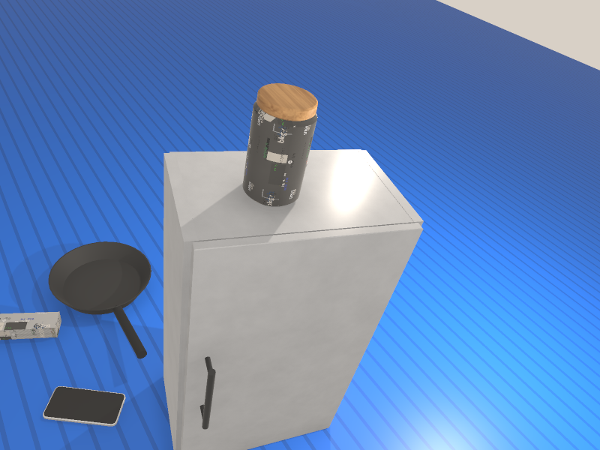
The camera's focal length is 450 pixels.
<question>whether the point at (x=311, y=418) is farther from the viewer than the point at (x=107, y=197)</question>
<answer>no</answer>
<question>distance camera the jar at pixel (x=279, y=143)
Give it in centimetres.</question>
<answer>53.7</answer>
<question>Taking depth into account, what's the distance between the phone at pixel (x=85, y=406) and the jar at pixel (x=279, y=143) (centimetres)?</question>
<answer>73.4</answer>
<question>Tell me how far into the scene the phone at pixel (x=85, y=406) sits, measured from the camera. Give it in centimetres.</question>
<answer>92.2</answer>
<question>What's the straight distance from the point at (x=311, y=418) over to the point at (x=130, y=147) (centimetres)?</question>
<answer>121.8</answer>
<question>what's the real distance the point at (x=23, y=264) to the pan at pixel (x=103, y=282)
Give it in centimetres.</question>
<answer>21.3</answer>
<question>Is the point at (x=130, y=147) farther from the camera than the pan at pixel (x=103, y=282)?</question>
<answer>yes</answer>
<question>What distance is the point at (x=23, y=264) from the camera at (centimetres)?</question>
<answer>117.7</answer>
